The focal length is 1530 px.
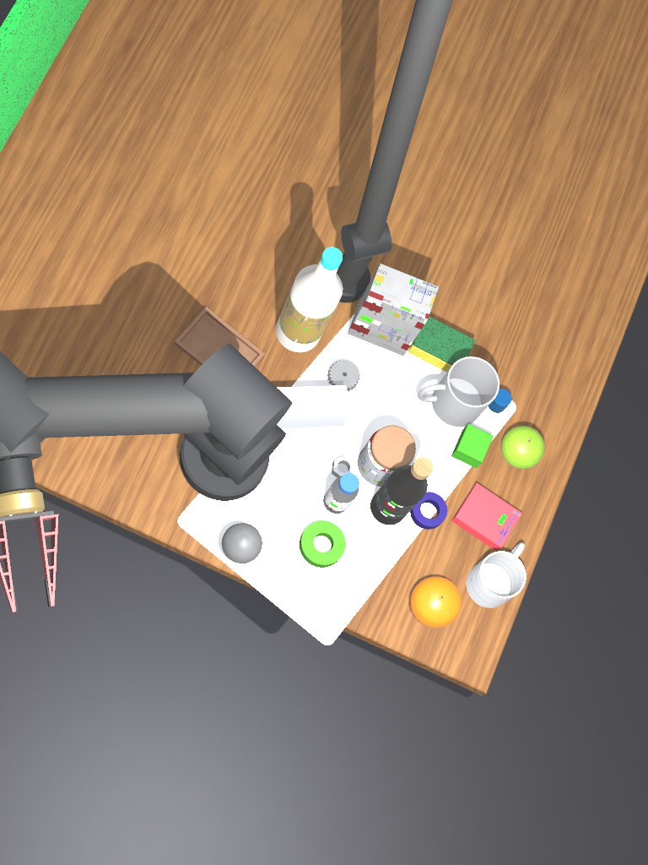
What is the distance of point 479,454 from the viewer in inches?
97.66

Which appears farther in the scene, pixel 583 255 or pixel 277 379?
pixel 583 255

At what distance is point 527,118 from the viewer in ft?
8.98

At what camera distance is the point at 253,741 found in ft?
10.49

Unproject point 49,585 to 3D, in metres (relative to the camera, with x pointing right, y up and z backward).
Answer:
(-0.365, -0.204, -2.033)

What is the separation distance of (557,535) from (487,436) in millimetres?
1030

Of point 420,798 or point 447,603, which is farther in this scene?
point 420,798

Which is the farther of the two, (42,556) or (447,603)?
(447,603)

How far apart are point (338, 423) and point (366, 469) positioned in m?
0.10

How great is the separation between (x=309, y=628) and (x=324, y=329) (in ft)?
1.57

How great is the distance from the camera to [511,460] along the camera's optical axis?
248.8 centimetres

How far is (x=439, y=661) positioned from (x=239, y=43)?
1123 millimetres

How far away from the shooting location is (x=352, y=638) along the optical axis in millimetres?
3304

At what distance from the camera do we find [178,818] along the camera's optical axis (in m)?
3.12

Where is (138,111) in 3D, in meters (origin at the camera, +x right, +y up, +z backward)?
(-0.315, 0.545, -2.599)

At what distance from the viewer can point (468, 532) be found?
2477 mm

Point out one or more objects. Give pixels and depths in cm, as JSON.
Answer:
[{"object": "jar", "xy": [386, 454], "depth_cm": 238.3}, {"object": "block", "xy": [472, 446], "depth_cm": 248.3}]

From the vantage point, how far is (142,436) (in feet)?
7.96
